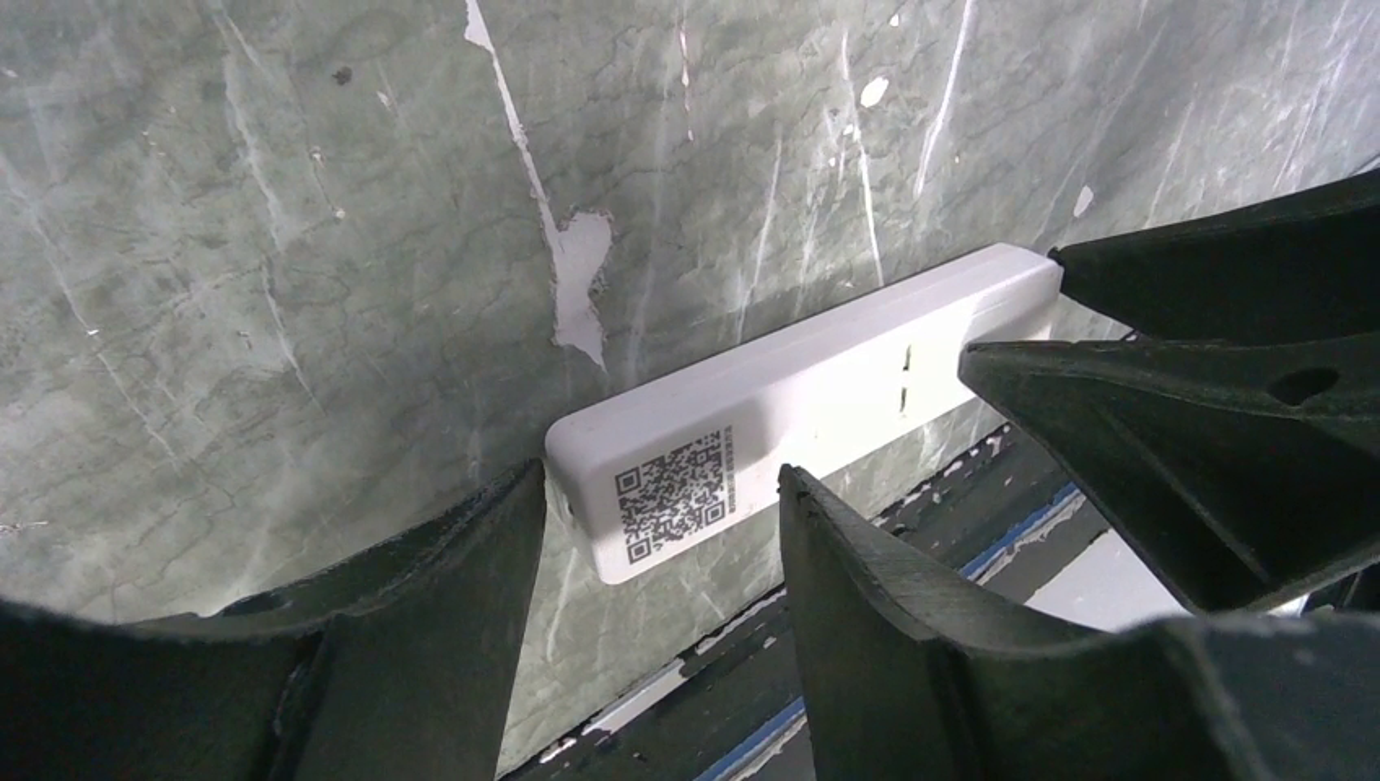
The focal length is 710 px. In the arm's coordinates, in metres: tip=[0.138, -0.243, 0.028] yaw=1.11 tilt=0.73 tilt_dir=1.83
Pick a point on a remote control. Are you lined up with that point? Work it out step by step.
Remote control: at (814, 391)
Going straight down, the gripper lands at: (659, 477)
Offset right in the image ≈ 0.038 m
Offset up in the image ≈ 0.012 m
Image right, in the arm's axes = (cos(yaw), sin(yaw)) = (cos(1.11), sin(1.11)) = (0.445, 0.896)
Image up, in the arm's axes = (-sin(yaw), cos(yaw)) = (-0.896, 0.445)
Move = offset right × image right + offset up × image up = 0.038 × (0.445, 0.896) + 0.012 × (-0.896, 0.445) = (0.006, 0.039) m
Target = tip + move = (0.138, -0.243) + (0.006, 0.039) = (0.144, -0.204) m
Distance to move = √(0.006² + 0.039²) = 0.039 m
Lined up (within 0.02 m)? 0.039 ≥ 0.02, so no
